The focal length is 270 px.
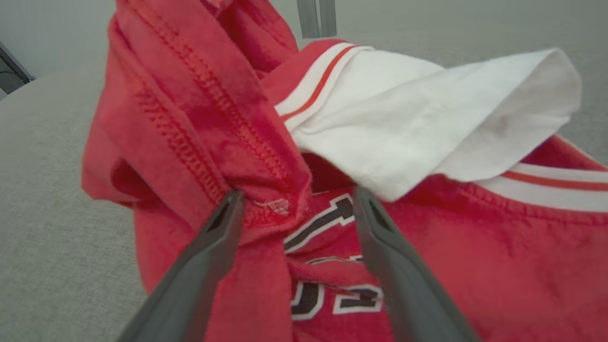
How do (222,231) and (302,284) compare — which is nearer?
(222,231)

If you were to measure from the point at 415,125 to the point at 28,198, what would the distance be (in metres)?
0.278

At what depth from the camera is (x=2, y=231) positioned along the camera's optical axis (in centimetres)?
17.6

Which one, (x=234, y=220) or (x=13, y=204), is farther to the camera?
(x=13, y=204)

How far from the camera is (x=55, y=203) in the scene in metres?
0.184

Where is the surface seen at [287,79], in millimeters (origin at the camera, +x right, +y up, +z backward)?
(-9, 51, -152)

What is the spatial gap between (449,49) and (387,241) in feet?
0.783

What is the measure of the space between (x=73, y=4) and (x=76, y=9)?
0.043 ft

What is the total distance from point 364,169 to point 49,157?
279mm

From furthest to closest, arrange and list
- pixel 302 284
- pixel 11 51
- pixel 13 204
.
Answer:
1. pixel 11 51
2. pixel 13 204
3. pixel 302 284

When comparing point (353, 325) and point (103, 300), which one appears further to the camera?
point (103, 300)

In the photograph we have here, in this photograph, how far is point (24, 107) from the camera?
0.325 metres

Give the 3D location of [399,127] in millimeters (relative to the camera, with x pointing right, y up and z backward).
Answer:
(39, 18, -113)

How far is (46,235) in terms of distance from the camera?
0.166 metres

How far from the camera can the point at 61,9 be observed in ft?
2.104

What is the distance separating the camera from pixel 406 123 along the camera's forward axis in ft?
0.369

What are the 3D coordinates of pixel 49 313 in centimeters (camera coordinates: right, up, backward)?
(-13.8, -7.8, -13.2)

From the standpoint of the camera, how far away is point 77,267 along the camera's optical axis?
147mm

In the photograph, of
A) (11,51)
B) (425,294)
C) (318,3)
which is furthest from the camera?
(11,51)

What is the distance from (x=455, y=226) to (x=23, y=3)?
42.44 inches

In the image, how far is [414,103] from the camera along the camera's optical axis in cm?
11.3

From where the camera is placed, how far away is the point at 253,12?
184mm

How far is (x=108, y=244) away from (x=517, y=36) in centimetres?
36.9
